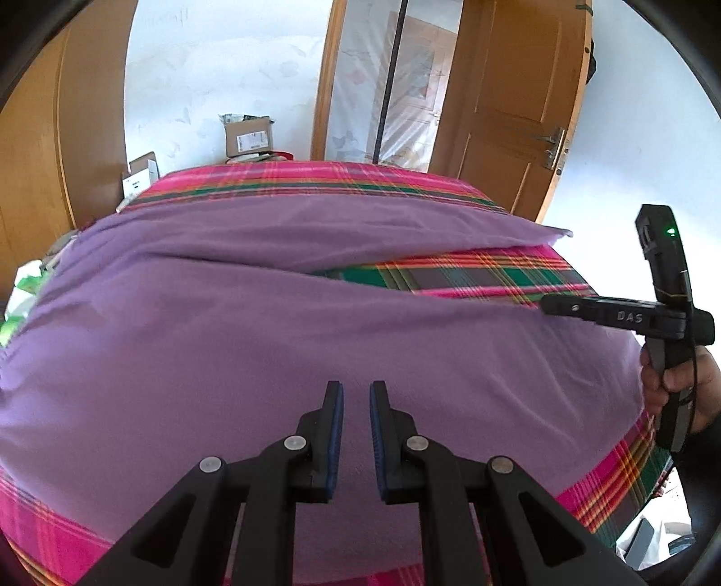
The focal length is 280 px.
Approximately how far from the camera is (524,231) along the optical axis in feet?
1.253

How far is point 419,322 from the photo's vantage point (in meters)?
0.198

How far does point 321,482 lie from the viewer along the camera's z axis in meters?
0.066

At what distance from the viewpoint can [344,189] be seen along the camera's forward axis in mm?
422

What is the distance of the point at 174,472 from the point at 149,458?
0.061 feet

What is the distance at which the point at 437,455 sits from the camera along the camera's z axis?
0.071 m

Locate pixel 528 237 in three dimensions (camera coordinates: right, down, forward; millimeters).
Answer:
(277, -127, 374)

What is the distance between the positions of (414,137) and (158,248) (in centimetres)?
179.4

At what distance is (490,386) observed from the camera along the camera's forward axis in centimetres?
16.9

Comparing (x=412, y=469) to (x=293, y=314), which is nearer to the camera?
(x=412, y=469)

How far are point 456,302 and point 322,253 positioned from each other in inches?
4.82

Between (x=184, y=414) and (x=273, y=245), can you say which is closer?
(x=184, y=414)

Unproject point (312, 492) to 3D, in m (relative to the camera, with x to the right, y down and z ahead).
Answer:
(-0.012, 0.048, 0.064)

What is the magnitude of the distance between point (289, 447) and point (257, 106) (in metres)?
1.363

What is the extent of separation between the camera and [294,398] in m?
0.147

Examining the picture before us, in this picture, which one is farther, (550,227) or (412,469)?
(550,227)

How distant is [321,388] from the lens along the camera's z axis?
0.505 ft

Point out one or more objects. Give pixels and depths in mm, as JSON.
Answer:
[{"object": "large purple garment", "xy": [271, 325], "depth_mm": 177}, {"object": "cardboard box", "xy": [248, 138], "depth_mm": 917}, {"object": "wooden door", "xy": [518, 113], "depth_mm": 785}]
